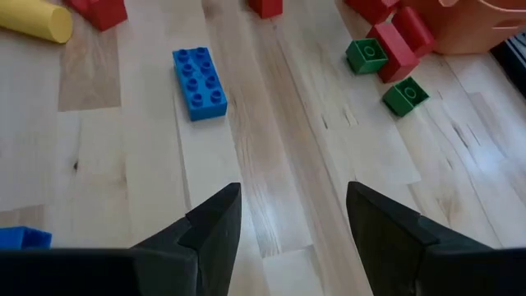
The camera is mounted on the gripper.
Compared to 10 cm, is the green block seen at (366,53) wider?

no

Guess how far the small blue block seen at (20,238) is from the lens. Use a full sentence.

From the lens, the small blue block seen at (20,238) is about 14.5 cm away.

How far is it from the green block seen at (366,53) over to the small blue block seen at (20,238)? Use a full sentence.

The vector from the green block seen at (366,53) to the small blue block seen at (20,238) has a length of 32.3 cm.

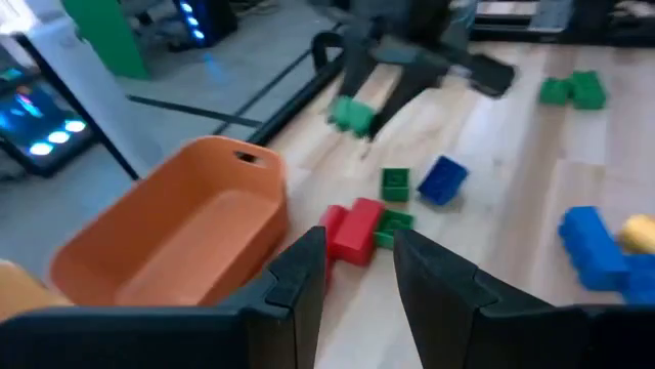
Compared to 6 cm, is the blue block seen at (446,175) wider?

no

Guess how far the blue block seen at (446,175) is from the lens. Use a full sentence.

From the lens, the blue block seen at (446,175) is about 35.7 cm away.

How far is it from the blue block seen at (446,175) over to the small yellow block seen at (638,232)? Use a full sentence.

The vector from the blue block seen at (446,175) to the small yellow block seen at (638,232) has a length of 16.3 cm.

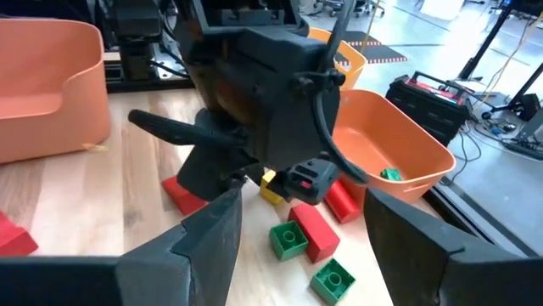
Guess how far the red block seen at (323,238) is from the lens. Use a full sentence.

From the lens, the red block seen at (323,238) is about 29.9 cm away.

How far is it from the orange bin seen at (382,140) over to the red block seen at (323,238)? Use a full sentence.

The vector from the orange bin seen at (382,140) to the red block seen at (323,238) has a length of 24.2 cm.

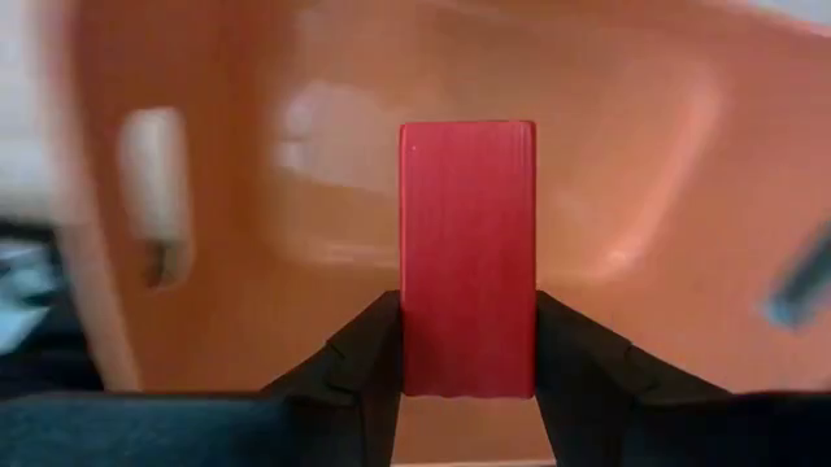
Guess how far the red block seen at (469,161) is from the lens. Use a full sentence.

From the lens, the red block seen at (469,161) is about 8.4 cm away.

